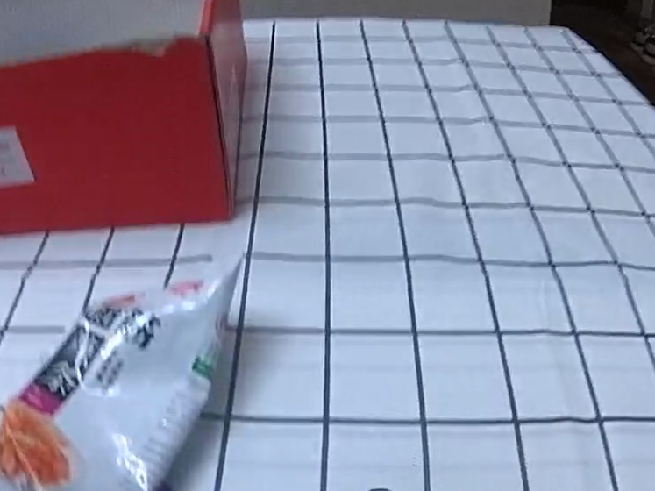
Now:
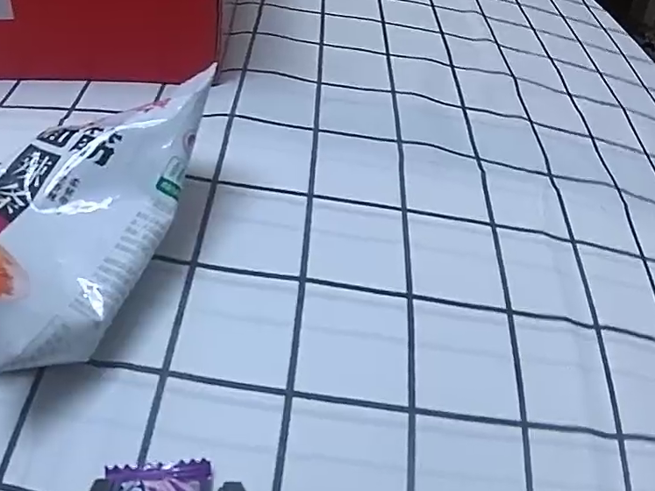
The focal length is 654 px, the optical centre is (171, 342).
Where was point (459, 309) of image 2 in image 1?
[470, 427]
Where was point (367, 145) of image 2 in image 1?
[377, 267]
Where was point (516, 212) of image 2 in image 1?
[519, 314]
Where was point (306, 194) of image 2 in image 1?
[324, 330]
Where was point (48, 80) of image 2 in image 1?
[74, 231]
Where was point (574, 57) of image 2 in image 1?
[570, 118]
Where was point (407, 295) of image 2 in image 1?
[421, 421]
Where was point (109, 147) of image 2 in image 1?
[149, 331]
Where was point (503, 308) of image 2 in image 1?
[510, 418]
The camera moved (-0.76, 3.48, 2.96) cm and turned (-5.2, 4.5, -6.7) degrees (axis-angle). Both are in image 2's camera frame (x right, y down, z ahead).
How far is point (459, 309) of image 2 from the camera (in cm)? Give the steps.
Same point in image 1: (470, 427)
Lens distortion: too large to triangulate
Depth by eye ≈ 21.1 cm
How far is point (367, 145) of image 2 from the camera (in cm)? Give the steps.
Same point in image 1: (377, 267)
Lens distortion: too large to triangulate
Depth by eye ≈ 27.0 cm
